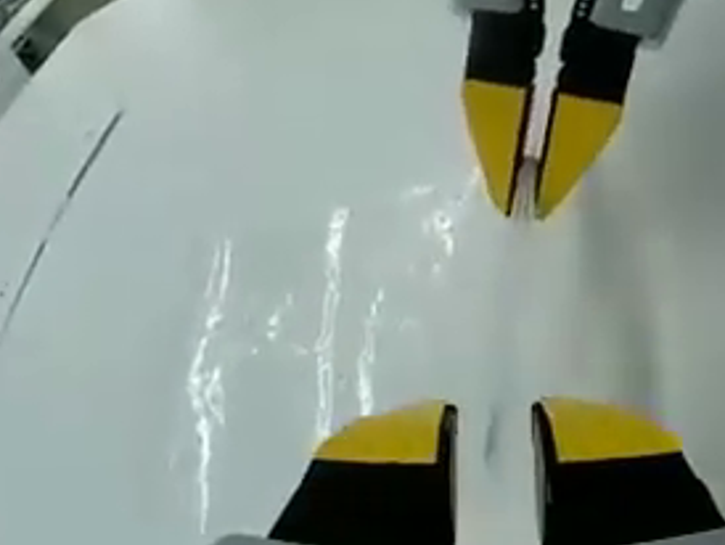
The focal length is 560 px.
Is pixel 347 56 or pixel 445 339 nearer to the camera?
pixel 445 339

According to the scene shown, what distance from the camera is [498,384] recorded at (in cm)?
21.0

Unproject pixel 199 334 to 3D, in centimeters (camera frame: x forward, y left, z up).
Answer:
(31.1, 9.3, -3.8)

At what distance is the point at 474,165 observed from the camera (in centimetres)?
27.3

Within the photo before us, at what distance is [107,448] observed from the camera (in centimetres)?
30.2

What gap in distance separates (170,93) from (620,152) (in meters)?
0.450

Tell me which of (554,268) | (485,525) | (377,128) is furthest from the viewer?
(377,128)

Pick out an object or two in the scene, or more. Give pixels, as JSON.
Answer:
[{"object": "white table", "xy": [48, 459]}, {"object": "clear plastic zip bag", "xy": [326, 300]}]

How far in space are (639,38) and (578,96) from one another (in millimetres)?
29

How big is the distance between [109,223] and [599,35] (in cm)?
40.7

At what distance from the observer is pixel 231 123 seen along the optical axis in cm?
42.4

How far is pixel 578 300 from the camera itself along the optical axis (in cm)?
20.9

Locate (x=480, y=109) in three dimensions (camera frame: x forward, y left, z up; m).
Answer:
(0.187, -0.041, 0.057)

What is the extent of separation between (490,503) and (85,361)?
11.39 inches

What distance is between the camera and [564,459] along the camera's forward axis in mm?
90

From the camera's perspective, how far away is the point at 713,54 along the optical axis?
0.228m

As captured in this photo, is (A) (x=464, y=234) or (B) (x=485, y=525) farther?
(A) (x=464, y=234)

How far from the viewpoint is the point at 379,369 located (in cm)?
24.1
